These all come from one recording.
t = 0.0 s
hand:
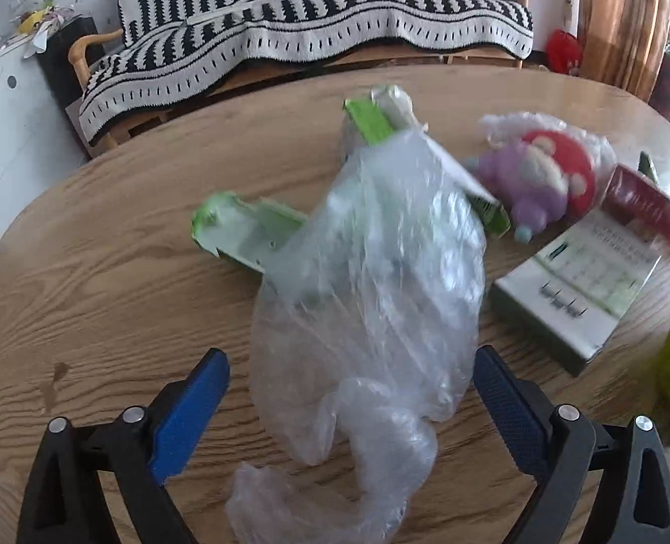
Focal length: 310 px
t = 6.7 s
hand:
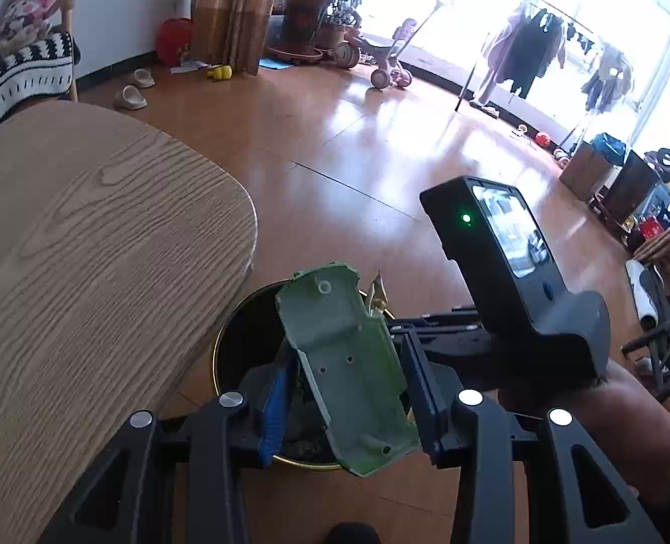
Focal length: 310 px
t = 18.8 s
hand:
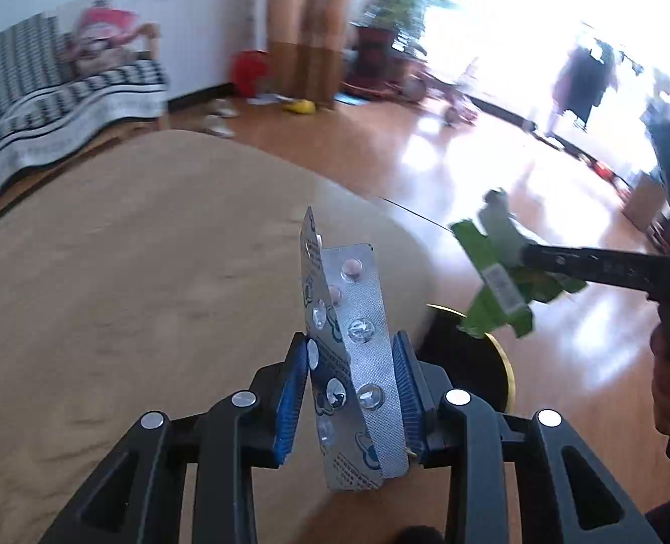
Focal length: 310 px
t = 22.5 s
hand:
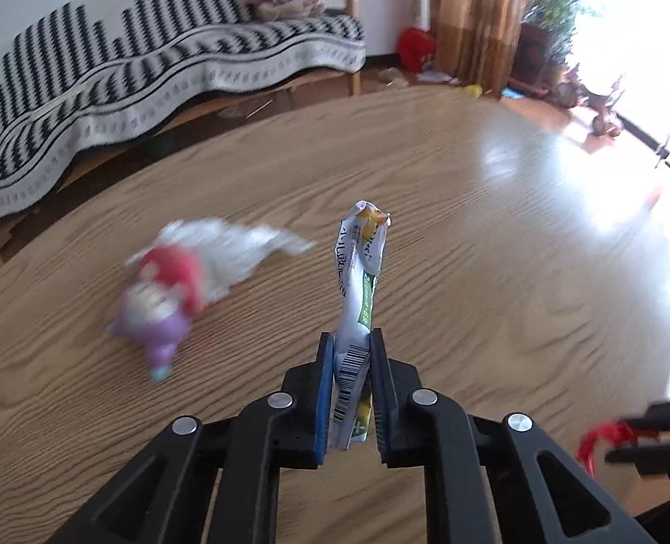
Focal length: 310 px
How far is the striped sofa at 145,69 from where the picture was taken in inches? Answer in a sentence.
The distance from the camera to the striped sofa at 145,69 is 26.0 inches.

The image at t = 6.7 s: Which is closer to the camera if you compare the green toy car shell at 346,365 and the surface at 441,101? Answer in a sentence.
In the comparison between the green toy car shell at 346,365 and the surface at 441,101, the closer to the camera is the green toy car shell at 346,365.

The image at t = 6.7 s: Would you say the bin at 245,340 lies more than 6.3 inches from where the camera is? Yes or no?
yes

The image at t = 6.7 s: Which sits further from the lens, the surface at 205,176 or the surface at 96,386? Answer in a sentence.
Measured from the camera, the farther of the surface at 96,386 and the surface at 205,176 is the surface at 205,176.

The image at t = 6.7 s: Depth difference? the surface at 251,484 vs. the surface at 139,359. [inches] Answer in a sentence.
Measured from the camera, the surface at 251,484 sits behind the surface at 139,359 by 12.5 inches.

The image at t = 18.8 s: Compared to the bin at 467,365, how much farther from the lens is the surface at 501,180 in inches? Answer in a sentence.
How much farther the surface at 501,180 is than the bin at 467,365 from the camera: 40.5 inches.

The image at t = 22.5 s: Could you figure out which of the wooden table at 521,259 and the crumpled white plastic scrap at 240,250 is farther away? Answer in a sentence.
Of the wooden table at 521,259 and the crumpled white plastic scrap at 240,250, the one with the larger depth is the wooden table.

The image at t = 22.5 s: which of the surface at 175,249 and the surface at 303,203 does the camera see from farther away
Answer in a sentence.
When the surface at 175,249 and the surface at 303,203 are compared by camera distance, the farther is the surface at 303,203.

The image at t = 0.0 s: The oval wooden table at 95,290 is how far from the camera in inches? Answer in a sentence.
Relative to the camera, the oval wooden table at 95,290 sits at a depth of 6.6 inches.

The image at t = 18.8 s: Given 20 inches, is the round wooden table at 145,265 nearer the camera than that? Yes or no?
yes

